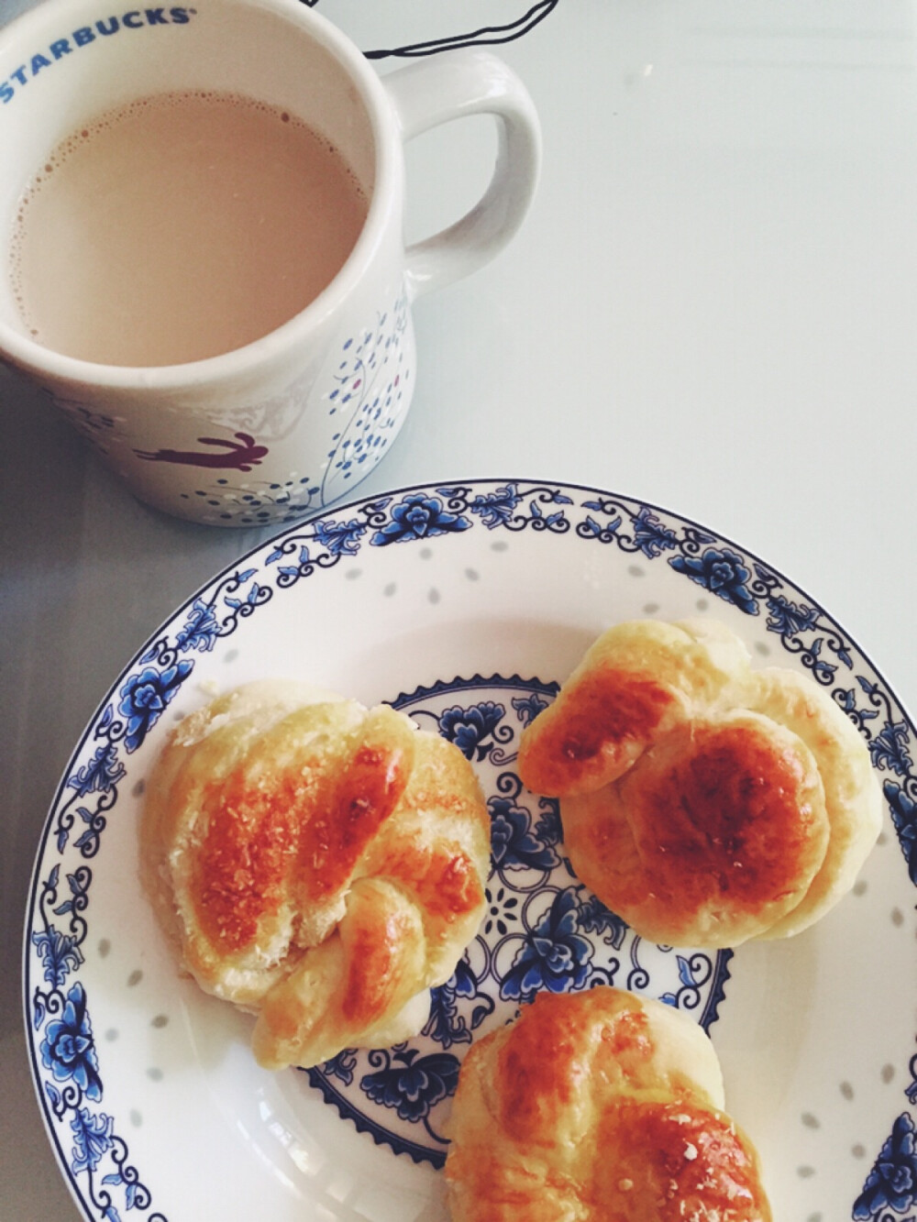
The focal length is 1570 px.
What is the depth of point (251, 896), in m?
0.33
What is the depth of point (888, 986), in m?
0.34
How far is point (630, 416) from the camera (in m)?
0.40
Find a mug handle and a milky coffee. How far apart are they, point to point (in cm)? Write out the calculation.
Mug handle: at (510, 172), depth ≈ 33.6 cm
Milky coffee: at (182, 228), depth ≈ 33.6 cm
Difference in the image plane ≈ 7.1 cm
Depth difference = 33.6 - 33.6 = 0.0 cm
Distance = sqrt(difference in the image plane^2 + depth difference^2) = sqrt(7.1^2 + 0.0^2) = 7.1 cm
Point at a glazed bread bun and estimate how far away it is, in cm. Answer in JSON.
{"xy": [315, 865], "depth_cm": 33.0}
